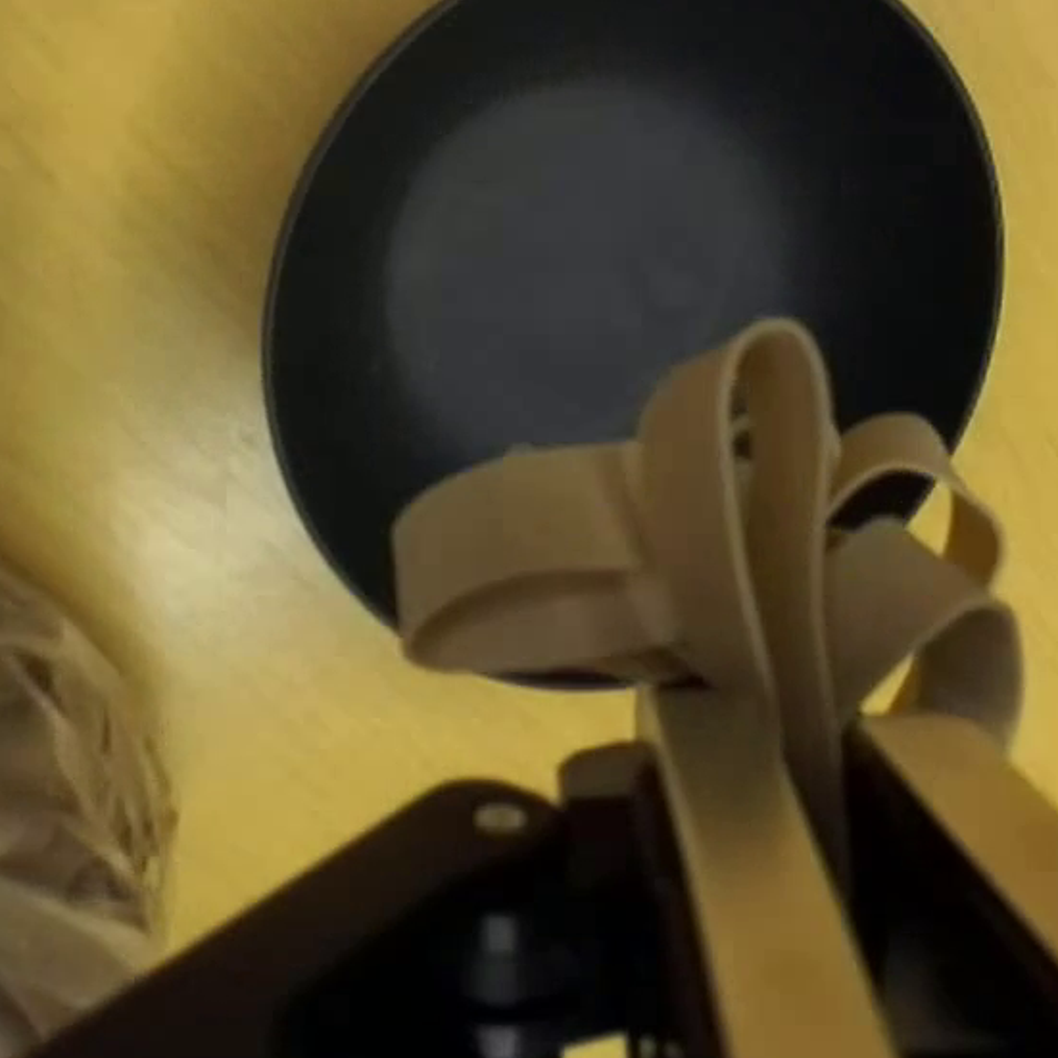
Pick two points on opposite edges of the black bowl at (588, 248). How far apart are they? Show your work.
Actual size ≈ 16.1 cm
Opposite edges: (262, 350), (979, 120)
Apparent size = √((979 - 262)² + (350 - 120)²) = 753 px
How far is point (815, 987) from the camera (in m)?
0.091
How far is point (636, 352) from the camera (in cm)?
37.4
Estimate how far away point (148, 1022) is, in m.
0.092
